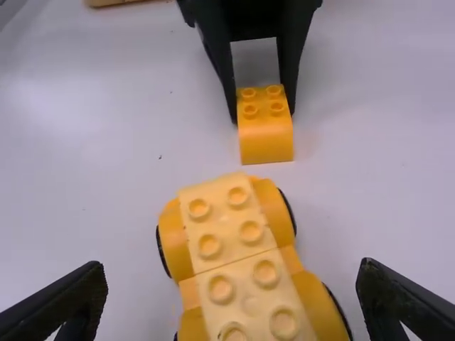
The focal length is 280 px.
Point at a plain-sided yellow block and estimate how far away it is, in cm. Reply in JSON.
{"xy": [264, 121], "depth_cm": 16.7}
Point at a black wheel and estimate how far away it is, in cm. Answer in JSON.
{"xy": [168, 273], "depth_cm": 12.5}
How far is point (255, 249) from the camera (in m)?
0.103
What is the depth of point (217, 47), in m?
0.168
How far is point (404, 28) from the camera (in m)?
0.244
